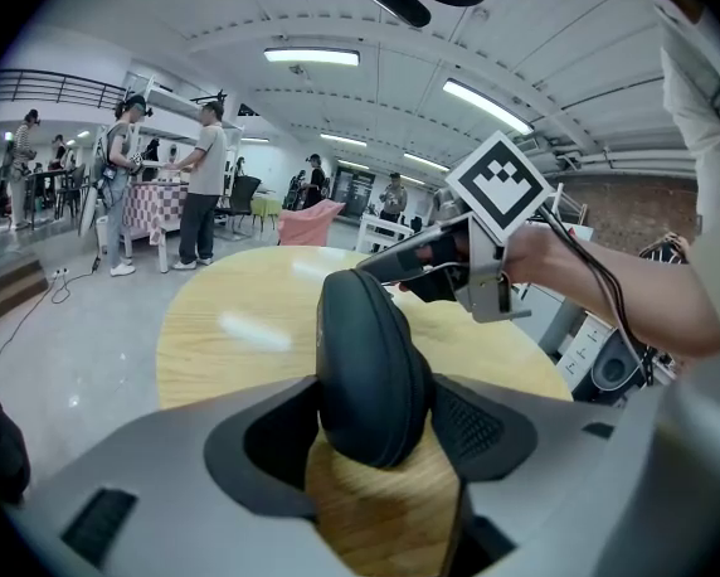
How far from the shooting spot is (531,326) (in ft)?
5.667

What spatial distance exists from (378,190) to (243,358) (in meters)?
5.994

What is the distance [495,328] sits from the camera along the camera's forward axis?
32.2 centimetres

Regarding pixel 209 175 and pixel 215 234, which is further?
pixel 215 234

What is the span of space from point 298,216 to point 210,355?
2245 millimetres

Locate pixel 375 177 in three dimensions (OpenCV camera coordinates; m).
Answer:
(0.431, -3.317, 5.155)

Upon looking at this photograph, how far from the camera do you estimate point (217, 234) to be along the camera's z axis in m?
2.667

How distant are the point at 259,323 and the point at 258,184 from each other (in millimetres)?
3273

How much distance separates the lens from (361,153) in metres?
4.876

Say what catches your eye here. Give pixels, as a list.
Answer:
- case (371, 368)

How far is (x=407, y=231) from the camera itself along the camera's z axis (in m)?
2.028

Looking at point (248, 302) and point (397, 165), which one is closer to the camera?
point (248, 302)

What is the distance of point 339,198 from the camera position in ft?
18.269

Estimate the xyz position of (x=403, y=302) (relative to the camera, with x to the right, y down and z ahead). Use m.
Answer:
(0.075, 0.025, 0.324)

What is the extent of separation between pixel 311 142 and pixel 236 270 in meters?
6.359

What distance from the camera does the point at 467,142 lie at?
9.236 ft

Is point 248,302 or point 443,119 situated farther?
point 443,119

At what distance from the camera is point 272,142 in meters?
4.708
